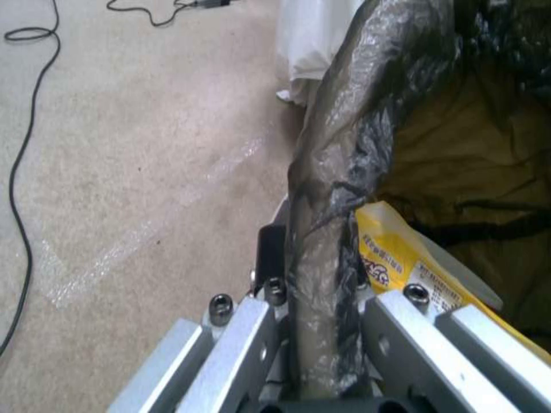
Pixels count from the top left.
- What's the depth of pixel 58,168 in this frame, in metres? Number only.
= 0.620
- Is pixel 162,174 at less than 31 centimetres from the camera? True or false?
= False.
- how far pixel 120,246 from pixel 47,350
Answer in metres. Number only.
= 0.163
